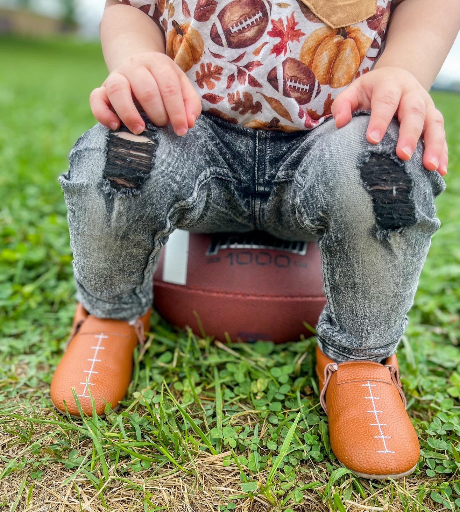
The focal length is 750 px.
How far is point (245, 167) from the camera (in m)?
0.699
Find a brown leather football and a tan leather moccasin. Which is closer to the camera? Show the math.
Brown leather football: pixel (240, 285), depth ≈ 77.2 cm
Tan leather moccasin: pixel (367, 416), depth ≈ 62.8 cm
Depths: 62.8 < 77.2
Closer to the camera: tan leather moccasin
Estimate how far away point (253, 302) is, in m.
0.765
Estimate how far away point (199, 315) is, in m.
0.778
